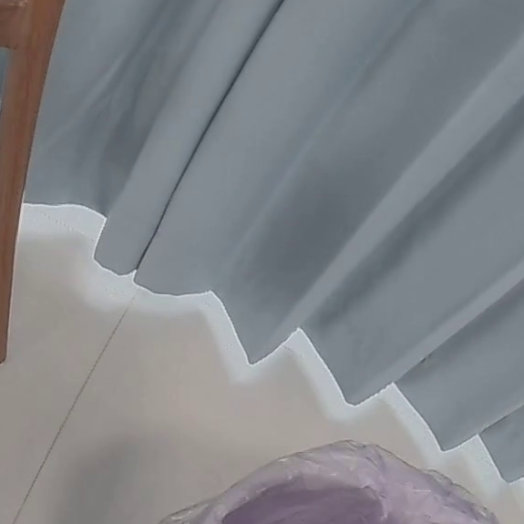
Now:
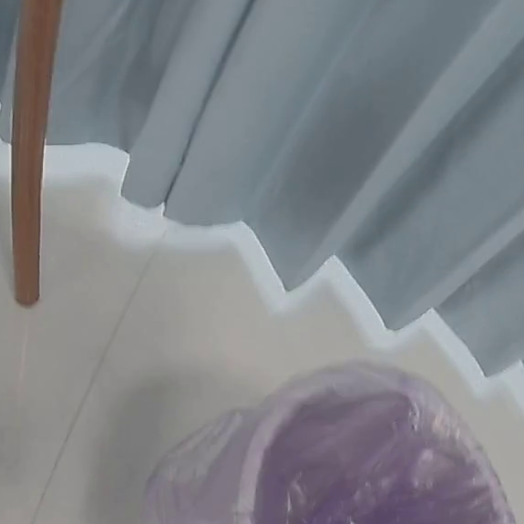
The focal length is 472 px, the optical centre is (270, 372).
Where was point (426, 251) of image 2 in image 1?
[386, 328]
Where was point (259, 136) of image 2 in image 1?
[232, 211]
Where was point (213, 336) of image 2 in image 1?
[176, 402]
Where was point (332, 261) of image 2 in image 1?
[296, 333]
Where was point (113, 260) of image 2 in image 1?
[83, 320]
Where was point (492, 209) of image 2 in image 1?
[451, 291]
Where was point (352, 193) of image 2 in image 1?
[317, 273]
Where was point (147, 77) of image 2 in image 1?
[128, 144]
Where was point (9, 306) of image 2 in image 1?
out of view
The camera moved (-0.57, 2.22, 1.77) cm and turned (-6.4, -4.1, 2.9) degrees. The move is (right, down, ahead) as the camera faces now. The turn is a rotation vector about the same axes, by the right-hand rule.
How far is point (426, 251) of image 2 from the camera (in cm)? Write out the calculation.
Match in image 1: (386, 328)
Lens distortion: too large to triangulate
Depth ≈ 63.8 cm
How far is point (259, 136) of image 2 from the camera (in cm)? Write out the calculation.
Match in image 1: (232, 211)
Lens distortion: too large to triangulate
Depth ≈ 54.1 cm
